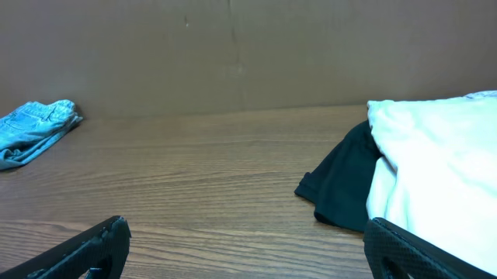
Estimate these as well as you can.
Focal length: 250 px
Query: Does aligning the hand with the black garment seen at <345, 181> involve moving right? Write 1 for yes and 0 for no.
Result: 1
Query: does the beige shorts seen at <435, 171> fall within 120 mm of gripper tips
Write 1 for yes and 0 for no.
Result: 0
Query: how much further does the gripper need to advance to be level with the black garment seen at <345, 181>
No need to be exact.
Result: 214 mm
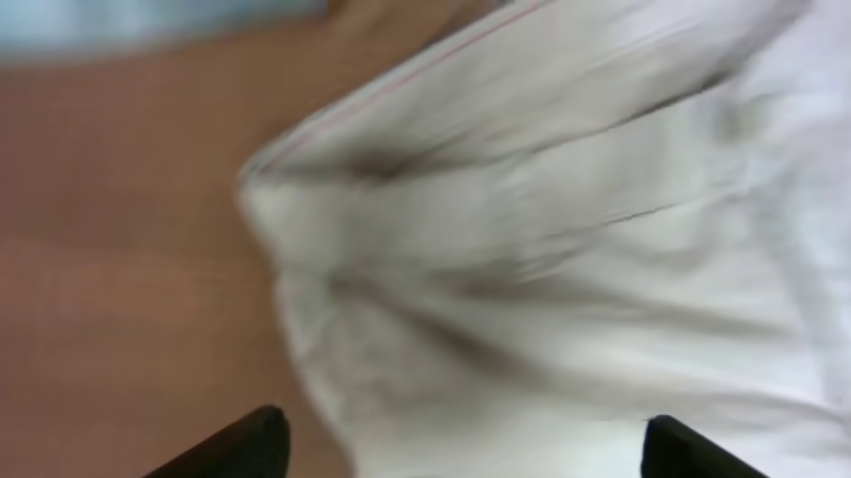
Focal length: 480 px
Query: Does aligning the hand with the beige cloth seen at <585, 294> involve moving right? Write 1 for yes and 0 for no.
Result: 1
Query: how much further does the gripper need to advance to be level with the beige cloth seen at <585, 294>
No need to be exact.
Result: 138 mm
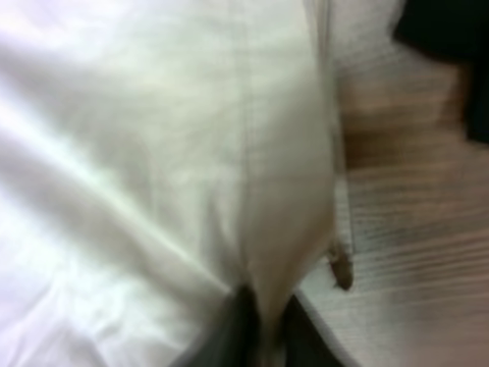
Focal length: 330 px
Query: how much further does the gripper need to advance to be level with the beige shorts seen at <277, 203>
No need to be exact.
Result: 74 mm
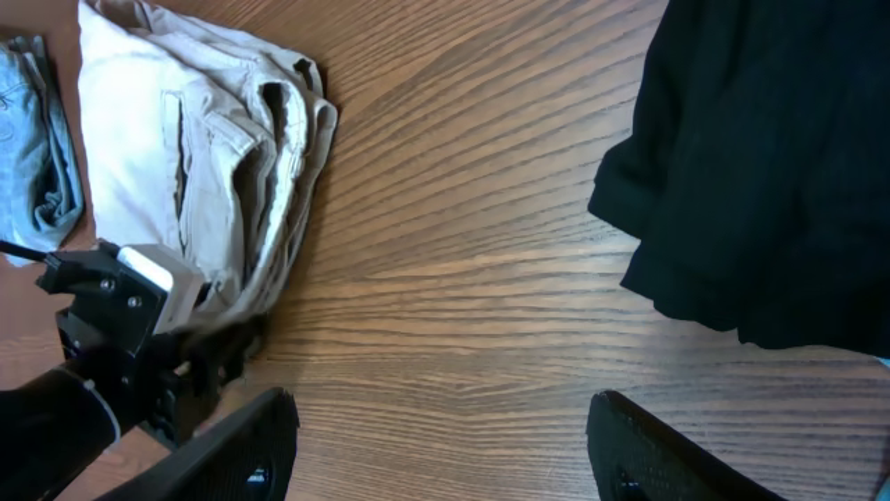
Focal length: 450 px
Query: how much further does the gripper need to advance to be level with the black garment seen at <779, 167>
No need to be exact.
Result: 83 mm
